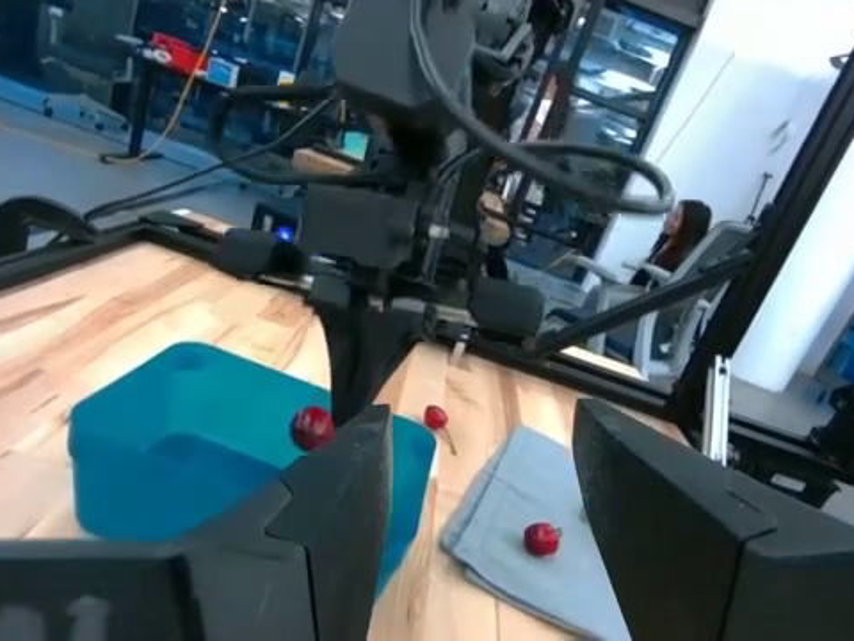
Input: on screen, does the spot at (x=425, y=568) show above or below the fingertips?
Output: below
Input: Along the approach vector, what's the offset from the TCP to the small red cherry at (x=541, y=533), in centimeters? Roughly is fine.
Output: 24
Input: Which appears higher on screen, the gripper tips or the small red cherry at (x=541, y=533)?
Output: the gripper tips
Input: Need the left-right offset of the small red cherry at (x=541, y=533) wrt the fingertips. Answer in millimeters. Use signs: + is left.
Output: -70
